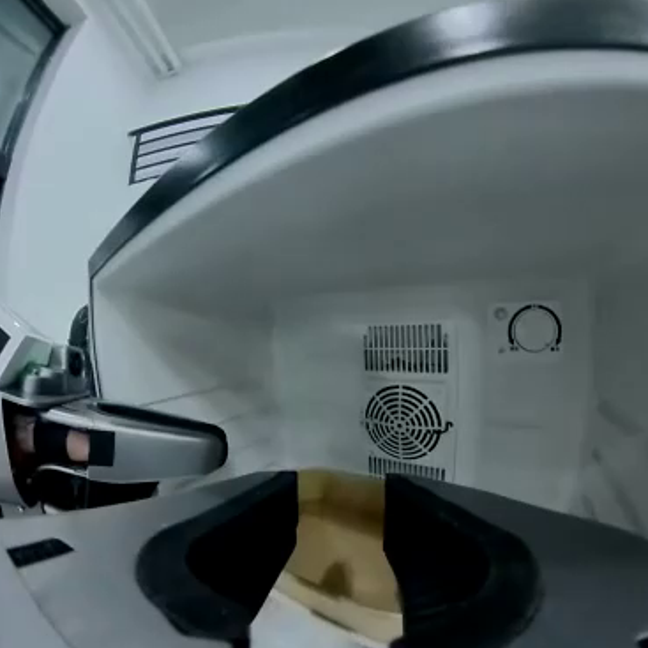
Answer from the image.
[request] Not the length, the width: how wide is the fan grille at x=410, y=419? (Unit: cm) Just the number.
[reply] 8.6
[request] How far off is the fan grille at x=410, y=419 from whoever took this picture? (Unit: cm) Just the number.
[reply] 25.3
